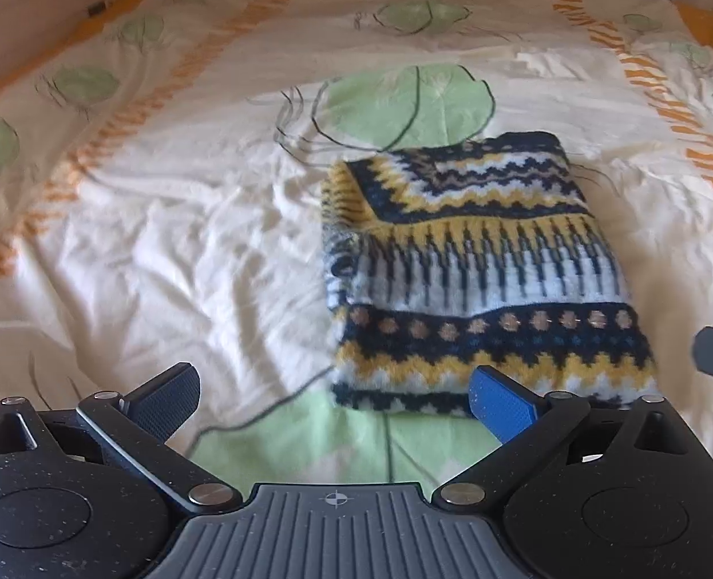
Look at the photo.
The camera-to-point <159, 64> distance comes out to 72.4 cm.
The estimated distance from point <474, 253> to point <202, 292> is 19.6 cm.
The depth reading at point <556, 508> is 5.6 cm.
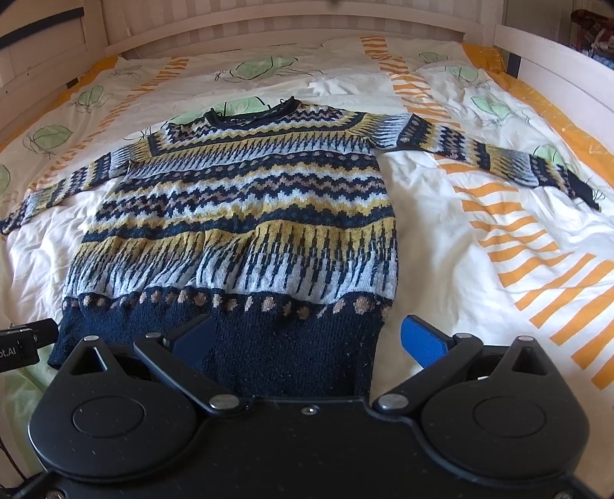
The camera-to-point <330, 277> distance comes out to 22.9 cm.
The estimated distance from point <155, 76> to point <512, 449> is 127.2 cm.
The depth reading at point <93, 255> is 25.1 cm.
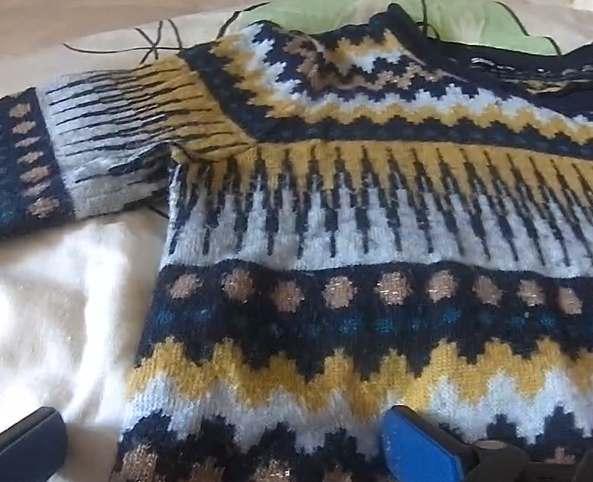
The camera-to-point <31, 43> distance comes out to 32.6 cm.
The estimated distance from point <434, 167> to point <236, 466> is 15.2 cm.
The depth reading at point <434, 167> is 22.0 cm.
